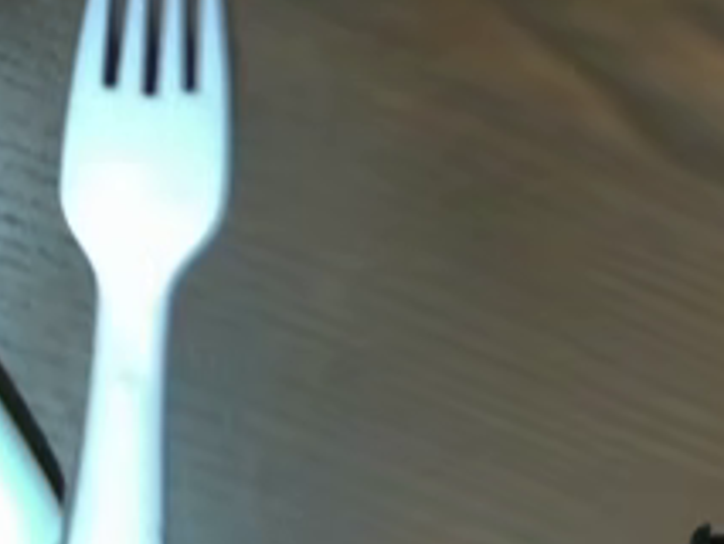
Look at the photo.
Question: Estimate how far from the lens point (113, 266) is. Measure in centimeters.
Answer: Depth: 18.0 centimeters.

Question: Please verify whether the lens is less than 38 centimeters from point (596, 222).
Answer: Yes

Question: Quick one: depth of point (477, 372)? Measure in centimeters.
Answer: 20.7 centimeters or so.

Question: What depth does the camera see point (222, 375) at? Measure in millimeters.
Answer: The depth is 195 millimeters.

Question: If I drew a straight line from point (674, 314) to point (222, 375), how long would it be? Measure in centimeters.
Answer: Roughly 8.2 centimeters in a straight line.

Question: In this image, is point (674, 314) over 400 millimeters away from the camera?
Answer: No

